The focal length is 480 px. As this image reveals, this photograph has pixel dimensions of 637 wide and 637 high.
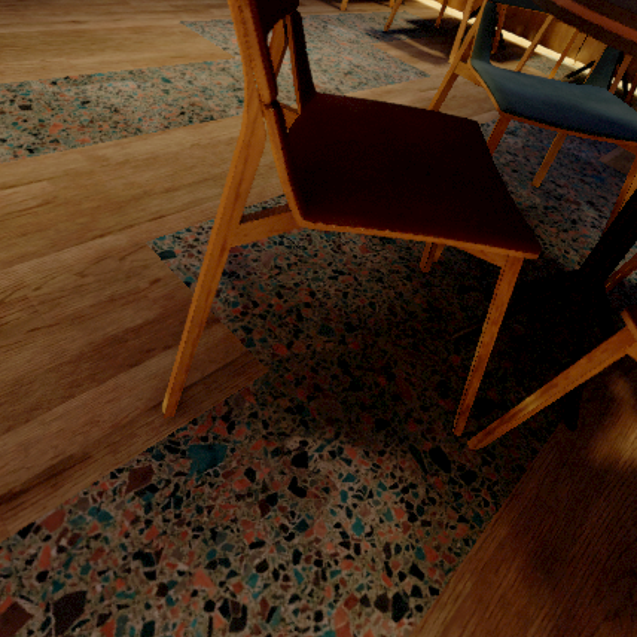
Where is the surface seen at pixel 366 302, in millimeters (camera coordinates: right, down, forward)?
(128, -45, 1221)

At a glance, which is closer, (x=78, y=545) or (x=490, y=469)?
(x=78, y=545)

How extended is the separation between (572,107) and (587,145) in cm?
129

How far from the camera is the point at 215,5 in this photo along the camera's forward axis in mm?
2708

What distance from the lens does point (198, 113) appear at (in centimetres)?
175

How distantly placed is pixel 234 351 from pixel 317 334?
0.20 meters

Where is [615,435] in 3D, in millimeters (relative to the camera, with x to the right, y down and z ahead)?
(672, 259, 1067)

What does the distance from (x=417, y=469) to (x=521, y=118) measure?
844 millimetres

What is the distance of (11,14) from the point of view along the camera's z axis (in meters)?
2.08

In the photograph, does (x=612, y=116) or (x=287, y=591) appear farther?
(x=612, y=116)

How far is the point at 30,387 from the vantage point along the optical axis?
92cm

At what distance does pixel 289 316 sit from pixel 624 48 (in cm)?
82

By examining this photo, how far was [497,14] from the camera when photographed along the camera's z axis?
10.3 feet

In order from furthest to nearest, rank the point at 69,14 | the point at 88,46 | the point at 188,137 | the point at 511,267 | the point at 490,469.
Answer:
1. the point at 69,14
2. the point at 88,46
3. the point at 188,137
4. the point at 490,469
5. the point at 511,267

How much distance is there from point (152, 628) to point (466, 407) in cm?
62

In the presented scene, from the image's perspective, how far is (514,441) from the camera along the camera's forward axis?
101 centimetres

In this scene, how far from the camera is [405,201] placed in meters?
0.71

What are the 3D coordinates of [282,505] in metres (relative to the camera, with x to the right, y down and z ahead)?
(-0.06, 0.31, 0.85)

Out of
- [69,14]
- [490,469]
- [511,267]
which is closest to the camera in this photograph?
[511,267]

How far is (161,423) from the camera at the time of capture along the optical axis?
92 cm

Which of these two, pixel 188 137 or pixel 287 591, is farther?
pixel 188 137

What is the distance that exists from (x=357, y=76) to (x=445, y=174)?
1.81m

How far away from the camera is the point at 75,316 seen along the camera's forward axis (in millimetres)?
1048
